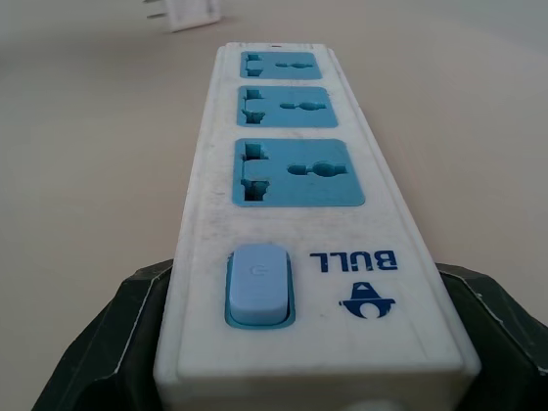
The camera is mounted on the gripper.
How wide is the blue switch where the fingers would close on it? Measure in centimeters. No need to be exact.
1 cm
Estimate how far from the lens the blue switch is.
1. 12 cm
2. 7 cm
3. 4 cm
2
